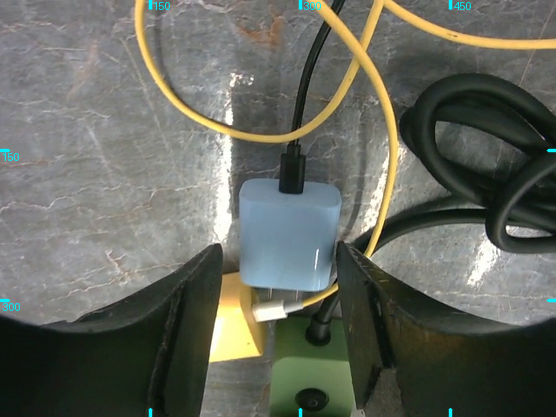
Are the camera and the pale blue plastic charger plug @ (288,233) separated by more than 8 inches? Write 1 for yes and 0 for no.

0

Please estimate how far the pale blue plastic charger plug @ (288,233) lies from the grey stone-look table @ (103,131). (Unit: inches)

Roughly 3.8 inches.

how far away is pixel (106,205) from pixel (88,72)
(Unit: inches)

It comes to 2.4 inches.

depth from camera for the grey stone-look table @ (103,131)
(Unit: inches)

The grey stone-look table @ (103,131) sits about 6.0 inches away.

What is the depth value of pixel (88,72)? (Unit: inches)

That's 5.6 inches.

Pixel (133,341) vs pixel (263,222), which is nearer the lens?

Pixel (133,341), it seems.

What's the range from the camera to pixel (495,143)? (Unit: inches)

It's 5.8 inches away.

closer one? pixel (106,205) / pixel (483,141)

Pixel (483,141) is nearer.

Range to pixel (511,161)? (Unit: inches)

About 5.9 inches from the camera.

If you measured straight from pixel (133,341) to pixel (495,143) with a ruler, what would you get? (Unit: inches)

Around 6.1 inches, point to point.

